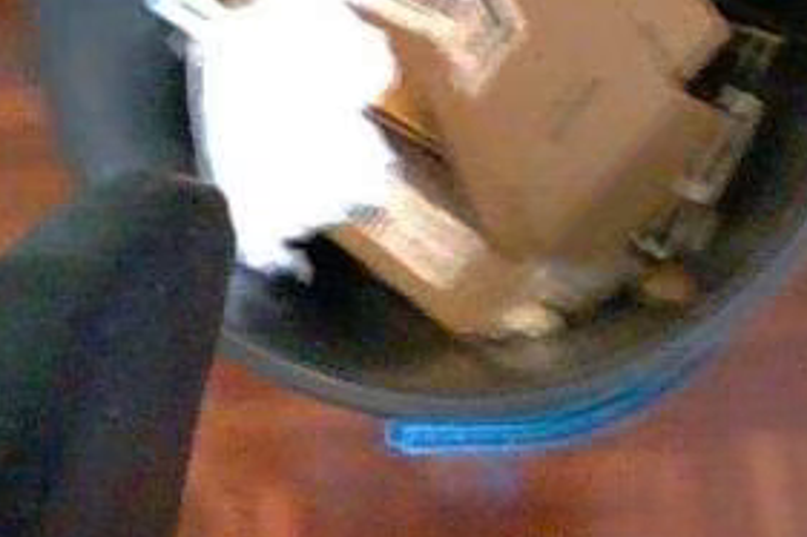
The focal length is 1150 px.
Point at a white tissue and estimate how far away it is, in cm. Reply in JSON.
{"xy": [285, 70], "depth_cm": 49.7}
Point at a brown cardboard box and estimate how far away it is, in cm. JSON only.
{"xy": [572, 142], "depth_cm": 47.4}
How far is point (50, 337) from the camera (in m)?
0.069
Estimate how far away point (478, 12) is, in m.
0.492
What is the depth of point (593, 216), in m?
0.471
